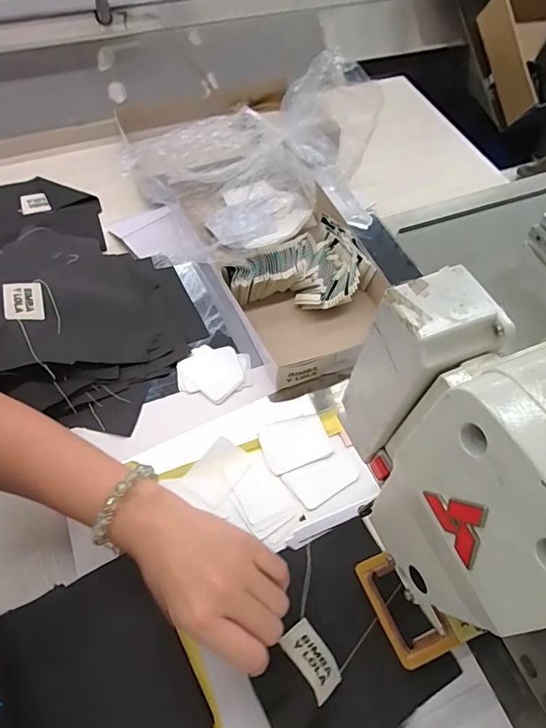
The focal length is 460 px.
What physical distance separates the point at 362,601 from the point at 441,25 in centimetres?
148.9

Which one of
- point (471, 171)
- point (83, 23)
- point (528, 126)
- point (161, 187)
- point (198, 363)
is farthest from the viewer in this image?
point (528, 126)

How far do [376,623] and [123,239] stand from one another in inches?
20.21

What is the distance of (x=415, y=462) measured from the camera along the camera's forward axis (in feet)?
0.757

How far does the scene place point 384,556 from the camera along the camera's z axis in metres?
0.369

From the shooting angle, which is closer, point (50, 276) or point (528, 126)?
point (50, 276)

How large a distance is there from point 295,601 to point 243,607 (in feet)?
0.295

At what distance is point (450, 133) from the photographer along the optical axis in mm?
817

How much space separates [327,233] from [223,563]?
41.0 centimetres

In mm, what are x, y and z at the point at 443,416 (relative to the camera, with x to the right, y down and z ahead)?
(74, 25, 206)

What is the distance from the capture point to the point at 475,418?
0.191 m

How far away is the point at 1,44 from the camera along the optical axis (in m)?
0.913

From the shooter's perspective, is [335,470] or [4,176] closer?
[335,470]

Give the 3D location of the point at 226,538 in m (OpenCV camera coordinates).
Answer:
(-0.031, 0.117, 0.296)

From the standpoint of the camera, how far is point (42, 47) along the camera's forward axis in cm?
93.7

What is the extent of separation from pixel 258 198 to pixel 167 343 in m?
0.221

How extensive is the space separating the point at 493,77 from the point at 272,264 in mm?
1017

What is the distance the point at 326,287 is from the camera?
20.88 inches

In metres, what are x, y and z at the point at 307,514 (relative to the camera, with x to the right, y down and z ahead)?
(0.030, 0.137, 0.406)

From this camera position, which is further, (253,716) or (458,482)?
(253,716)

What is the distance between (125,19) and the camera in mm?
993

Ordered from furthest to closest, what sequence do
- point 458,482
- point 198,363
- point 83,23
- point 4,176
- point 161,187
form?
1. point 83,23
2. point 4,176
3. point 161,187
4. point 198,363
5. point 458,482

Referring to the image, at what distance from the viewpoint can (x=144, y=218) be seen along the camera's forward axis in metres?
0.616
